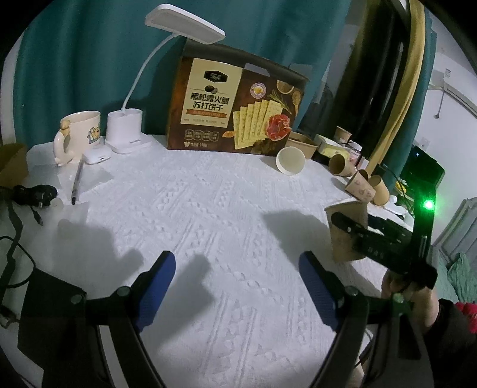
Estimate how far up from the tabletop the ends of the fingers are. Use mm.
To bring its tips level with the tabletop, the hand must descend 74 millimeters.

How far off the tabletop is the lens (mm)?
The lens's height over the tabletop is 179 millimeters.

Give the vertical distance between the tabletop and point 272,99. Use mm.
Measured up from the tabletop, point 272,99 is at 159 millimeters.

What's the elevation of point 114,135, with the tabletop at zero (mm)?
Point 114,135 is 30 millimeters above the tabletop.

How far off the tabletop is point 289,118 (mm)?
Relative to the tabletop, the height of point 289,118 is 123 millimeters.

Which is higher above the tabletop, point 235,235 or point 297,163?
The one that's higher is point 297,163.

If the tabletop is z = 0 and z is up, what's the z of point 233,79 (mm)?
Measured up from the tabletop, point 233,79 is at 181 millimeters.

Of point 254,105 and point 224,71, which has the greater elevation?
Of point 254,105 and point 224,71, point 224,71 is higher.

